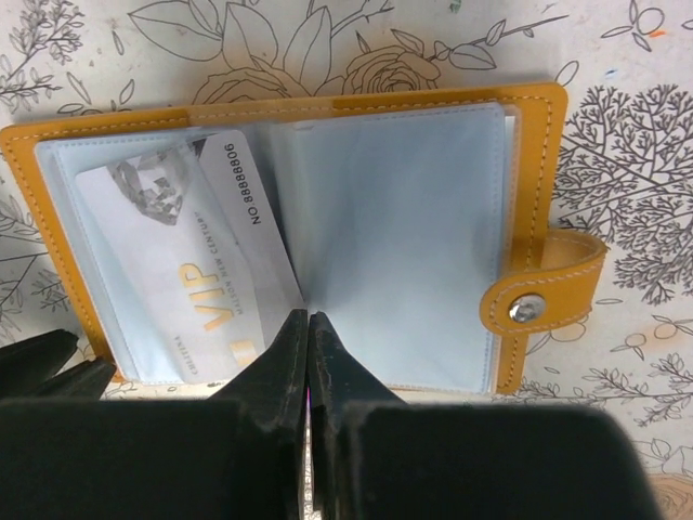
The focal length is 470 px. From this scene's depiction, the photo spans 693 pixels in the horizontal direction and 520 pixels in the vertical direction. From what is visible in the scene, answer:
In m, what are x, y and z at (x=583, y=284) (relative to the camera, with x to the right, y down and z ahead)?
(0.063, 0.007, 0.130)

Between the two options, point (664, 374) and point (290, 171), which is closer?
point (290, 171)

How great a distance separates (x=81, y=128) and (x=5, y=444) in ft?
0.422

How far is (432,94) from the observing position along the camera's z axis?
0.125m

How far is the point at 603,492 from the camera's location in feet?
0.102

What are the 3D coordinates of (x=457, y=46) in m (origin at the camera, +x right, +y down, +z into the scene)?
(0.028, -0.054, 0.121)

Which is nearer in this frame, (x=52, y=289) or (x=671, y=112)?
(x=671, y=112)

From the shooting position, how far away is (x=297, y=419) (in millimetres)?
68

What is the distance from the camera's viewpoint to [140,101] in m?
0.132

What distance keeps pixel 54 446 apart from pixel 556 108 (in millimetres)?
130

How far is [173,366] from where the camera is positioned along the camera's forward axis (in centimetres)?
16.7

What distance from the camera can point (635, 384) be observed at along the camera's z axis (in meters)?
0.173

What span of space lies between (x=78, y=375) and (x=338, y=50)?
0.138 meters

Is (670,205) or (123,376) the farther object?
(123,376)

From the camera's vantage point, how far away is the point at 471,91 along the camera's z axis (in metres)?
0.124

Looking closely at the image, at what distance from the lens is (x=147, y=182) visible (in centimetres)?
13.2

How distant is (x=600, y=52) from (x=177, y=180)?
11.6cm
